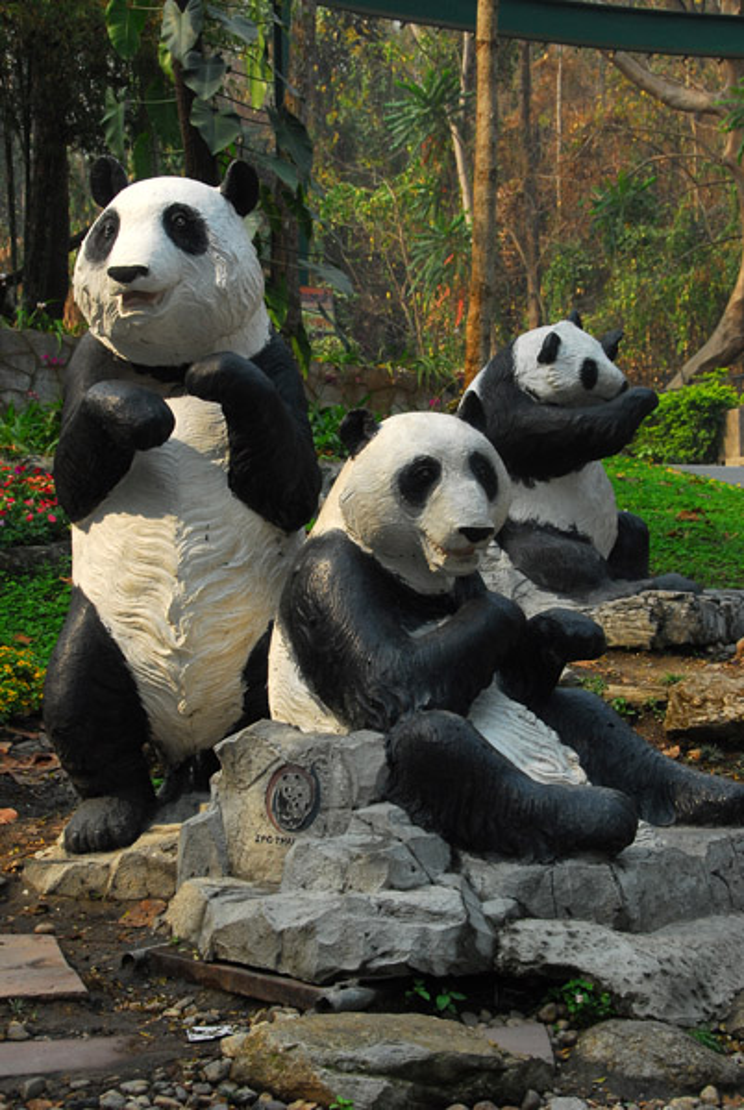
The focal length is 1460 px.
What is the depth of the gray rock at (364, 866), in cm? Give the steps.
Edges: (282, 875), (428, 875)
Physical size ≈ 34.2 cm
Apparent size = 428 - 282 = 146 px
Depth = focal length × physical size / apparent size = 1460 × 34.2 / 146 = 342.0 cm
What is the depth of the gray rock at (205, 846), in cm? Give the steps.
Edges: (210, 805), (210, 877)
Physical size ≈ 18.9 cm
Apparent size = 877 - 805 = 72 px
Depth = focal length × physical size / apparent size = 1460 × 18.9 / 72 = 383.2 cm
